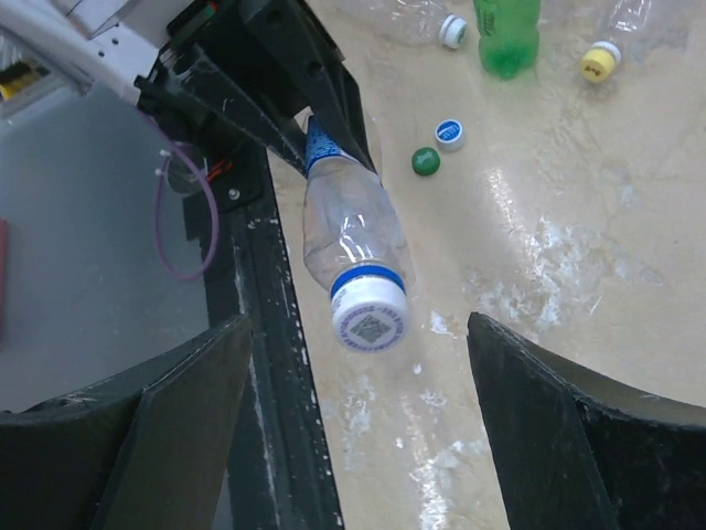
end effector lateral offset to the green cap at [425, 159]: right by 0.068 metres
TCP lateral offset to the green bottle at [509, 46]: right by 0.149 metres
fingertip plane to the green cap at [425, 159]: 0.305 metres
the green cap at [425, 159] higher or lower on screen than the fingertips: higher
